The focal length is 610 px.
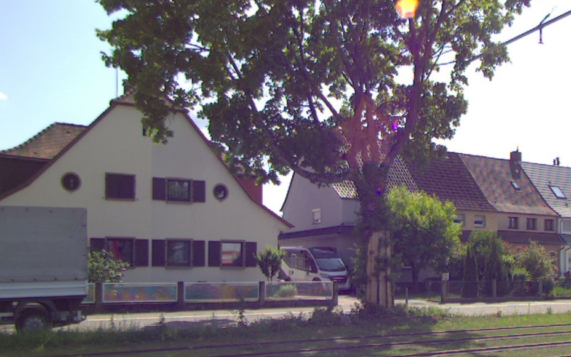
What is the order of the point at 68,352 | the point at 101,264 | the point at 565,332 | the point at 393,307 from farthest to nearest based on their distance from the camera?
1. the point at 101,264
2. the point at 393,307
3. the point at 565,332
4. the point at 68,352

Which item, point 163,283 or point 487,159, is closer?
point 163,283

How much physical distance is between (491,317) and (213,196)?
16.8 m

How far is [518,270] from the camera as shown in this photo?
30457mm

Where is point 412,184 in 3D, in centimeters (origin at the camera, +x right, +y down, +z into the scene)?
(874, 36, 4108)

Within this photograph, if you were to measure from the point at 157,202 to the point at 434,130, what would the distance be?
14.6 meters

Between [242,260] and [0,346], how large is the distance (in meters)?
19.1

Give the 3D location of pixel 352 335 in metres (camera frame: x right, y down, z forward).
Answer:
(1.47, 3.28, 12.87)

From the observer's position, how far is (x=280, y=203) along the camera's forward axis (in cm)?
4548

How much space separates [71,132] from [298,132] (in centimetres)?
1685

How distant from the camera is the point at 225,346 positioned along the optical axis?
1149 cm

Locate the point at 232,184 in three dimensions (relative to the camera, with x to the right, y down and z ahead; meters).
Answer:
(-2.49, 0.35, 30.48)

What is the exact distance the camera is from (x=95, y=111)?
92.7ft

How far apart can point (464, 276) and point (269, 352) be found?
20361 millimetres

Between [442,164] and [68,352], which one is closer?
[68,352]

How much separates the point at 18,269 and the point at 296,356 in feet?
22.5

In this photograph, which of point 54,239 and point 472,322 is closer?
point 54,239

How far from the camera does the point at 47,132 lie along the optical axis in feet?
101

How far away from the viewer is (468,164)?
46.2 meters

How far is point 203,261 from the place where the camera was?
2943cm

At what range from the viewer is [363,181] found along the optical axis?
703 inches

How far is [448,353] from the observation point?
10.0 m

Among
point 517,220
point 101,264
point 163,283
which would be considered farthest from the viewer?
point 517,220
